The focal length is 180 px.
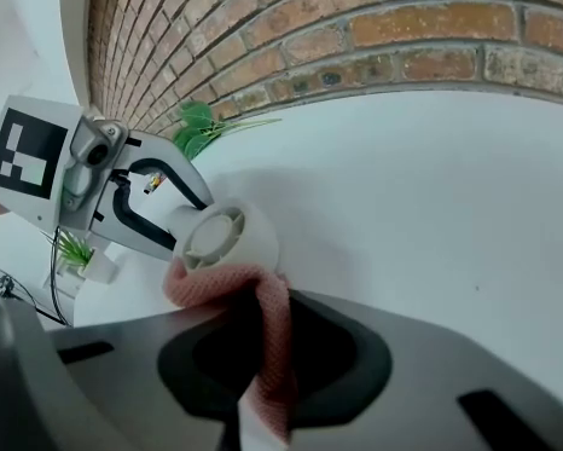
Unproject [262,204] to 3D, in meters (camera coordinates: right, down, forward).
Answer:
(-0.019, -0.021, 0.184)

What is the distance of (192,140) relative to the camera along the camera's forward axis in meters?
0.361

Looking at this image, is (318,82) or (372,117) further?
(318,82)

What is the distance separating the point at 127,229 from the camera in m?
0.133

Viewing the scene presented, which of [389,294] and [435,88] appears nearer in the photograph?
[389,294]

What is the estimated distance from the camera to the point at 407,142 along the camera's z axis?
0.481 feet

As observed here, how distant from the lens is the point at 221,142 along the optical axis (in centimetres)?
37.1

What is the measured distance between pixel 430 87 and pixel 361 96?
4.25 inches

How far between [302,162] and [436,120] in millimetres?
161

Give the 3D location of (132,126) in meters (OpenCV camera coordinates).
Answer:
(-1.011, -0.634, 0.903)

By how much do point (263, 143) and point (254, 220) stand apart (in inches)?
7.90

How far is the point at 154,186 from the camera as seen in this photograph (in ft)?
3.787

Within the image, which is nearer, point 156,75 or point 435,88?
point 435,88

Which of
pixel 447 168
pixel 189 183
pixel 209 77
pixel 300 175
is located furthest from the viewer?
pixel 209 77

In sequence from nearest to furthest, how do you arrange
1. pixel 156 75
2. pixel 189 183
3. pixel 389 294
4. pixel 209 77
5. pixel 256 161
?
pixel 389 294 → pixel 189 183 → pixel 256 161 → pixel 209 77 → pixel 156 75

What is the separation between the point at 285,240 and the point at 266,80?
0.336 m

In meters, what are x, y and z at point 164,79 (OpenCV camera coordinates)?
(-0.377, -0.455, 0.408)

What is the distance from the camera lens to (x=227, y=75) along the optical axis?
1.048 feet

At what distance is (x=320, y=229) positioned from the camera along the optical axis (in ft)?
0.451

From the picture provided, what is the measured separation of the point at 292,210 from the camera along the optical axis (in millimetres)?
161

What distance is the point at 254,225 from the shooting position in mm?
118

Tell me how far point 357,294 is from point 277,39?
1.216ft

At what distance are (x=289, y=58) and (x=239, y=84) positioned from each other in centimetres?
14.4
